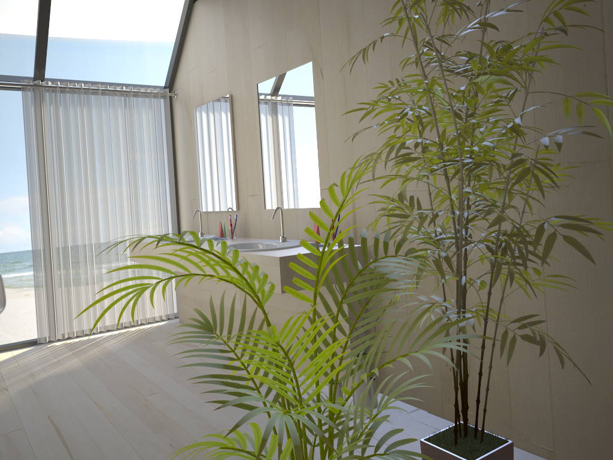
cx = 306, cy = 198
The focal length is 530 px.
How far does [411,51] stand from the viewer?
247 cm

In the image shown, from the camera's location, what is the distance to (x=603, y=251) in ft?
5.93

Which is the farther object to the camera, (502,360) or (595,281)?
(502,360)

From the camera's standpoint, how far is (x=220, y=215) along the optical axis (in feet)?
13.9

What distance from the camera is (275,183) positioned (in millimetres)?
3526

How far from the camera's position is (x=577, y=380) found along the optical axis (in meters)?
1.90

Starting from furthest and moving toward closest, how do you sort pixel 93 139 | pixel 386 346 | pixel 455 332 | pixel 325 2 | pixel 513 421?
pixel 93 139
pixel 325 2
pixel 386 346
pixel 455 332
pixel 513 421

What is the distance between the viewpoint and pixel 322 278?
1225 millimetres

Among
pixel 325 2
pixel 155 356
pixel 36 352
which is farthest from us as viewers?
pixel 36 352

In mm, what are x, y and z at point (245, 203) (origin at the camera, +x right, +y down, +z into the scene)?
(-449, 42, 3880)

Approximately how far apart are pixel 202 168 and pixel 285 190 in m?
1.24

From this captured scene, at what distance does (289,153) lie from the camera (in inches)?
133

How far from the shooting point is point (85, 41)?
13.9m

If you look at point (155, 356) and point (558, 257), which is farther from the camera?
point (155, 356)

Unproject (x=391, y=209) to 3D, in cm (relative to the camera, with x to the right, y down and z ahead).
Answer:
(29, 4, 179)

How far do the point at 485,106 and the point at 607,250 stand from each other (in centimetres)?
71

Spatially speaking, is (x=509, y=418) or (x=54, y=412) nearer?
(x=509, y=418)

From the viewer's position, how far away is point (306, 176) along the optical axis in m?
3.23

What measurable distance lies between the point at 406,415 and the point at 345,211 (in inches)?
42.3

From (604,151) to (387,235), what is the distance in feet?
2.92

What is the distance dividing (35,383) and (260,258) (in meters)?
1.79

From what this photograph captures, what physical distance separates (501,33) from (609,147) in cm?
62

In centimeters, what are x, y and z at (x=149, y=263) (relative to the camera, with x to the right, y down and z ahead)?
(-120, 50, 407)
